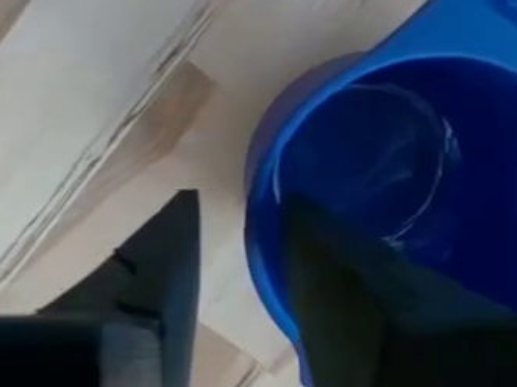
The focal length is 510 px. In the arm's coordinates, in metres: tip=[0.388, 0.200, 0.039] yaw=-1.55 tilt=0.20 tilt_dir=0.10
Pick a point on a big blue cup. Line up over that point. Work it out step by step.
Big blue cup: at (505, 52)
Where the gripper would land: (247, 210)
Gap right in the image ≈ 0.050 m
Gap up in the image ≈ 0.034 m
Image right, in the arm's axes = (cos(yaw), sin(yaw)) = (cos(-1.55), sin(-1.55)) = (0.021, -1.000)
Image up, in the arm's axes = (-sin(yaw), cos(yaw)) = (1.000, 0.021)
Move = gap right × image right + gap up × image up = 0.050 × (0.021, -1.000) + 0.034 × (1.000, 0.021) = (0.035, -0.049) m
New position = tip + move = (0.388, 0.200) + (0.035, -0.049) = (0.423, 0.151) m
Length of the move = √(0.035² + (-0.049)²) = 0.060 m
Lined up to begin with (within 0.02 m)? 0.060 ≥ 0.02, so no
